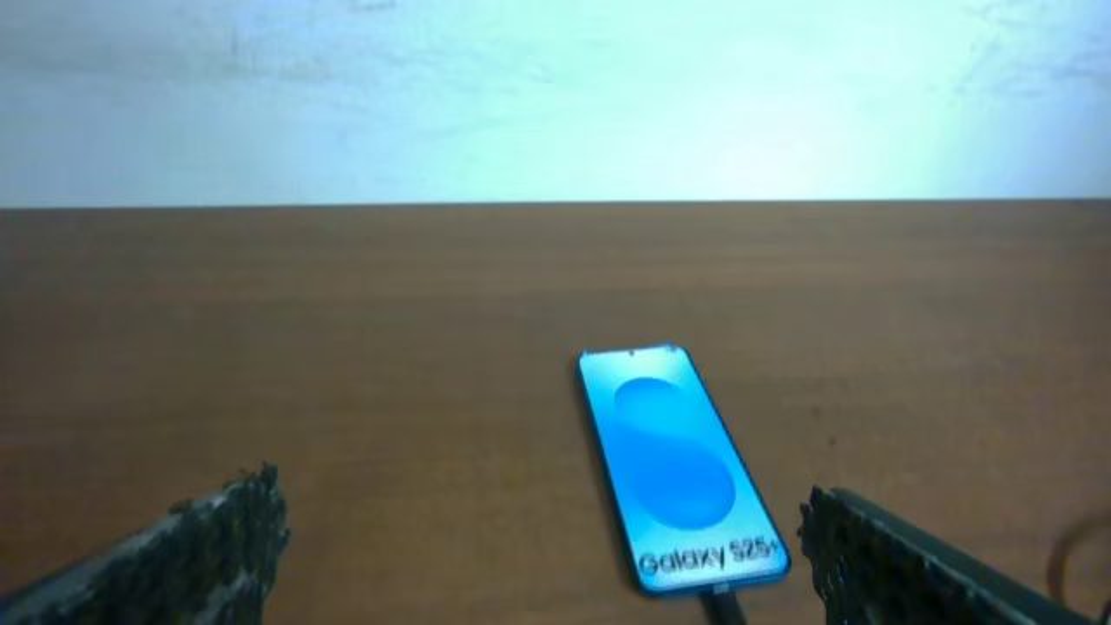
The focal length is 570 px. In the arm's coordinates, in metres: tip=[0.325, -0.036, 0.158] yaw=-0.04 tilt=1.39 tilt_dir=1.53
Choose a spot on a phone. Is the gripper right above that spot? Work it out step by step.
Phone: at (703, 540)
Where the gripper would land: below the picture
Offset right in the picture ≈ 0.073 m
Offset up in the picture ≈ 0.095 m
Picture right, in the arm's axes = (cos(yaw), sin(yaw)) = (cos(-0.04), sin(-0.04)) = (0.999, -0.040)
Picture up, in the arm's axes = (-sin(yaw), cos(yaw)) = (0.040, 0.999)
Move = offset right × picture right + offset up × picture up = 0.073 × (0.999, -0.040) + 0.095 × (0.040, 0.999) = (0.077, 0.092) m
Target = tip + move = (0.325, -0.036) + (0.077, 0.092) = (0.402, 0.056) m
Distance to move = √(0.077² + 0.092²) = 0.120 m
Lined up (within 0.02 m)? 0.120 ≥ 0.02, so no
